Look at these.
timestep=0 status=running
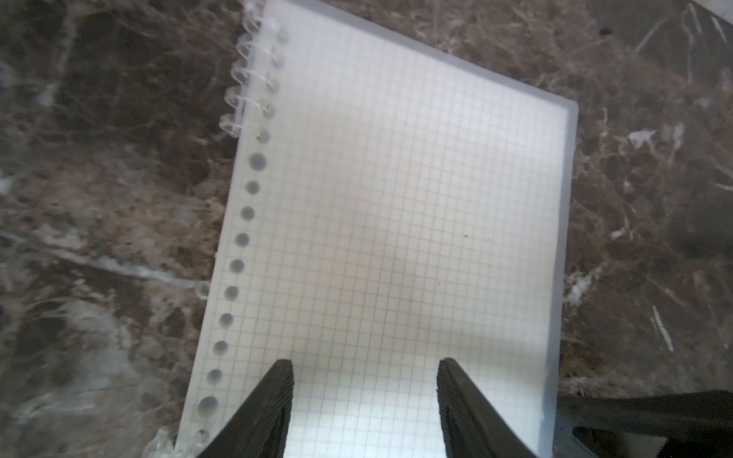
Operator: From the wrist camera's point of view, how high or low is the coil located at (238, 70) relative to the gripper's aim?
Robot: 9.4 centimeters up
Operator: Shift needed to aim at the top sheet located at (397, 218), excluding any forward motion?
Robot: 1.5 centimeters right, 4.0 centimeters up
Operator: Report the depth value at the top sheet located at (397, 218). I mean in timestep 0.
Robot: 11.5 centimeters
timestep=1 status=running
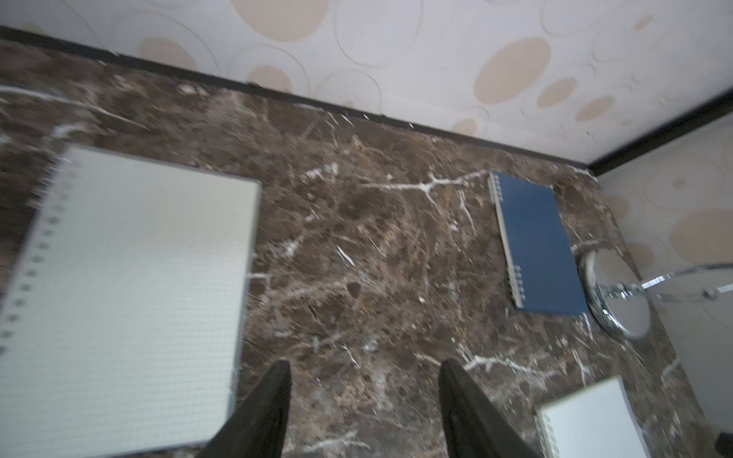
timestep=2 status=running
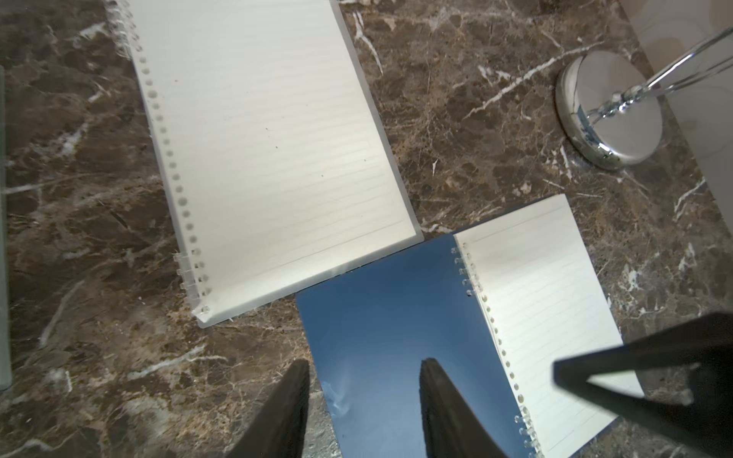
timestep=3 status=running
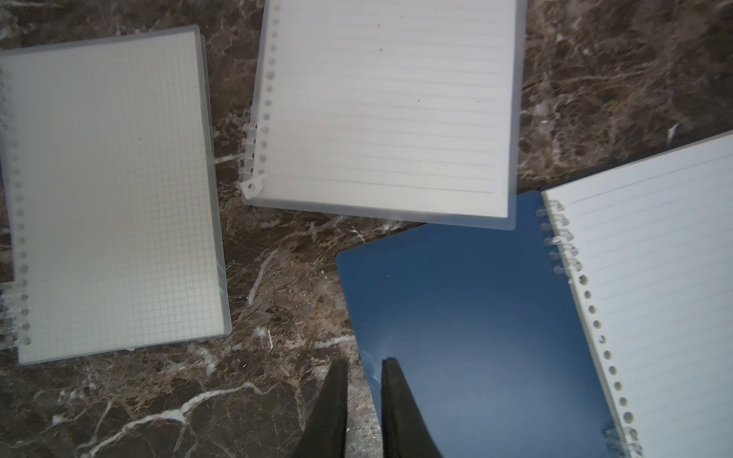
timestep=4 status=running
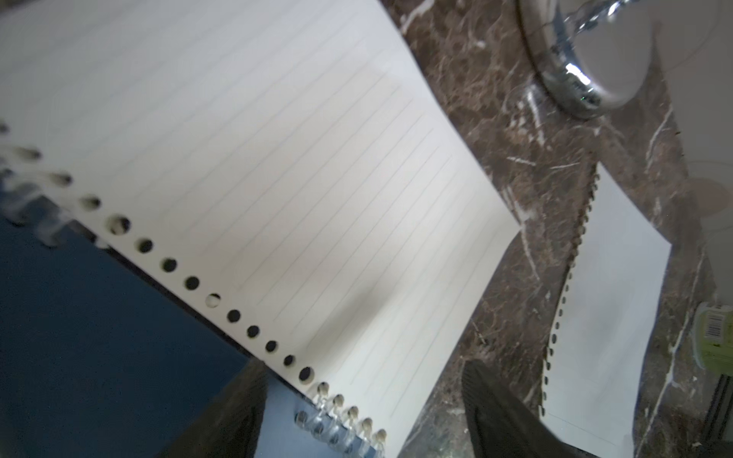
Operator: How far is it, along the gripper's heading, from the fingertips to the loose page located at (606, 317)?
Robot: 10.0 centimeters
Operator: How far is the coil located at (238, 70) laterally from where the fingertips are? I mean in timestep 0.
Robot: 5.2 centimeters left
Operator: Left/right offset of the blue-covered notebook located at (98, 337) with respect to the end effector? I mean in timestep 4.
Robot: 9.0 centimeters left
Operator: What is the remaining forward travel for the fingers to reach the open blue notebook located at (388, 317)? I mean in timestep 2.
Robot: 10.1 centimeters
